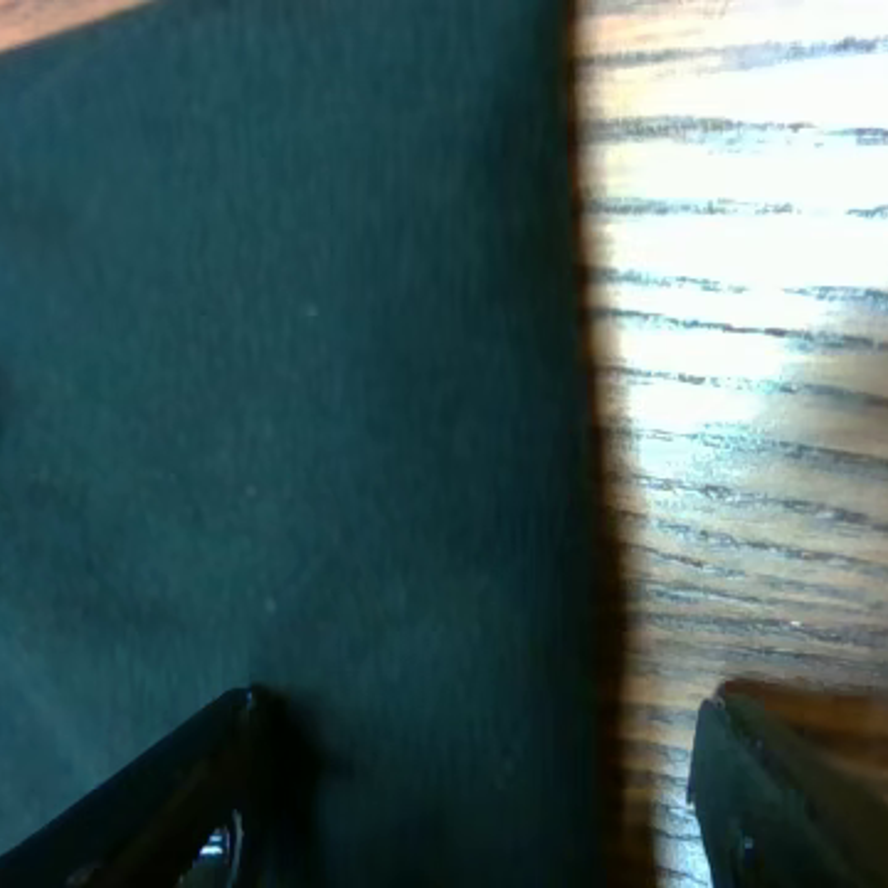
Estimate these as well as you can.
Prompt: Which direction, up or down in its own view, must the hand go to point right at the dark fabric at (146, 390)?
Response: Up.

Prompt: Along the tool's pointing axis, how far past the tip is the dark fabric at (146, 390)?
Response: About 0.038 m.

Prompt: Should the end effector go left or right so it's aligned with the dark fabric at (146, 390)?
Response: Left.

